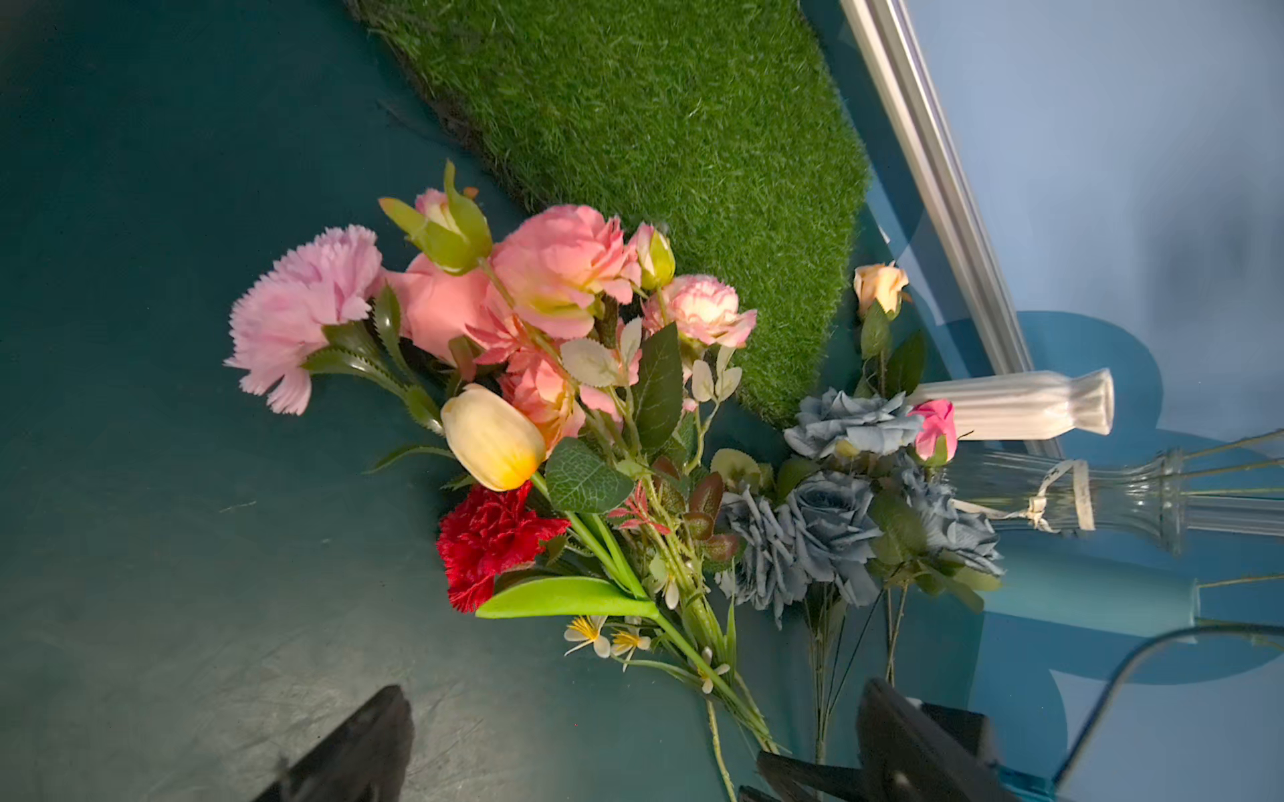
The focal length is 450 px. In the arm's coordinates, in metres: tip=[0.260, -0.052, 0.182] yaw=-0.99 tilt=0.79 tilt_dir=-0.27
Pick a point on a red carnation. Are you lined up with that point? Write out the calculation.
Red carnation: pixel (492, 539)
Where the gripper would land, going straight down: (458, 561)
Error right in the image ≈ 0.011 m
Error up in the image ≈ 0.010 m
Image right, in the arm's axes = (cos(yaw), sin(yaw)) = (cos(-0.99), sin(-0.99)) = (0.549, -0.836)
Image up, in the arm's axes = (-sin(yaw), cos(yaw)) = (0.836, 0.549)
Move = error right * image right + error up * image up = 0.011 * (0.549, -0.836) + 0.010 * (0.836, 0.549) = (0.014, -0.004) m
Goal = tip + move = (0.260, -0.052) + (0.014, -0.004) = (0.274, -0.056) m
Length of the move = sqrt(0.014^2 + (-0.004)^2) = 0.015 m
Lined up (within 0.02 m)? 0.015 < 0.02, so yes
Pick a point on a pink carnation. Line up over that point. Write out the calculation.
Pink carnation: pixel (318, 285)
Where the gripper would land, going straight down: (458, 561)
Error right in the image ≈ -0.052 m
Error up in the image ≈ 0.100 m
Image right, in the arm's axes = (cos(yaw), sin(yaw)) = (cos(-0.99), sin(-0.99)) = (0.549, -0.836)
Image up, in the arm's axes = (-sin(yaw), cos(yaw)) = (0.836, 0.549)
Move = error right * image right + error up * image up = -0.052 * (0.549, -0.836) + 0.100 * (0.836, 0.549) = (0.055, 0.098) m
Goal = tip + move = (0.260, -0.052) + (0.055, 0.098) = (0.315, 0.046) m
Length of the move = sqrt(0.055^2 + 0.098^2) = 0.112 m
Lined up before moving (within 0.02 m)? 0.112 >= 0.02, so no
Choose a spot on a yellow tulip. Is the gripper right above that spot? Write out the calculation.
Yellow tulip: pixel (492, 436)
Where the gripper would land, going straight down: (458, 561)
Error right in the image ≈ 0.003 m
Error up in the image ≈ 0.051 m
Image right, in the arm's axes = (cos(yaw), sin(yaw)) = (cos(-0.99), sin(-0.99)) = (0.549, -0.836)
Image up, in the arm's axes = (-sin(yaw), cos(yaw)) = (0.836, 0.549)
Move = error right * image right + error up * image up = 0.003 * (0.549, -0.836) + 0.051 * (0.836, 0.549) = (0.044, 0.025) m
Goal = tip + move = (0.260, -0.052) + (0.044, 0.025) = (0.304, -0.027) m
Length of the move = sqrt(0.044^2 + 0.025^2) = 0.051 m
Lined up (within 0.02 m)? 0.051 >= 0.02, so no
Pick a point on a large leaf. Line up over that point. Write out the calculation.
Large leaf: pixel (586, 486)
Where the gripper would land, going straight down: (458, 561)
Error right in the image ≈ 0.033 m
Error up in the image ≈ 0.032 m
Image right, in the arm's axes = (cos(yaw), sin(yaw)) = (cos(-0.99), sin(-0.99)) = (0.549, -0.836)
Image up, in the arm's axes = (-sin(yaw), cos(yaw)) = (0.836, 0.549)
Move = error right * image right + error up * image up = 0.033 * (0.549, -0.836) + 0.032 * (0.836, 0.549) = (0.045, -0.010) m
Goal = tip + move = (0.260, -0.052) + (0.045, -0.010) = (0.305, -0.062) m
Length of the move = sqrt(0.045^2 + (-0.010)^2) = 0.046 m
Lined up before moving (within 0.02 m)? 0.046 >= 0.02, so no
